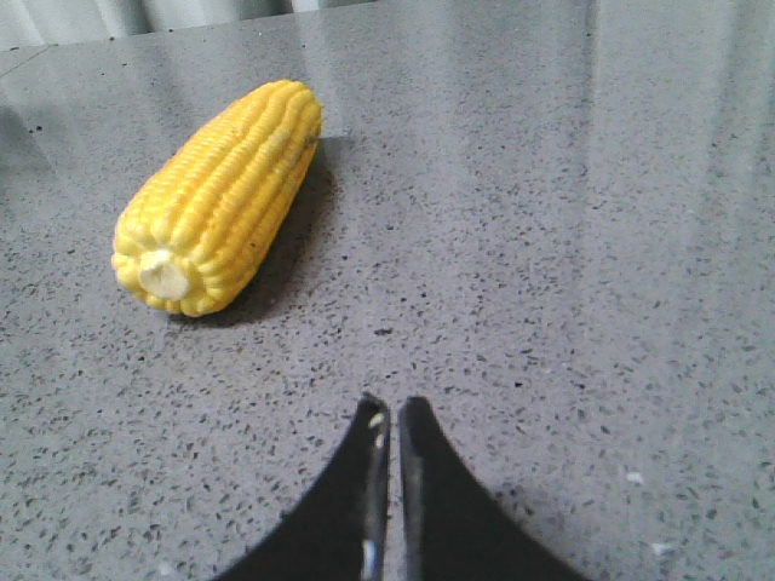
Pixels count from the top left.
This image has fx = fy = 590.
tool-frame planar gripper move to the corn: left: 64 millimetres, then up: 17 millimetres
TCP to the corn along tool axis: 93 millimetres
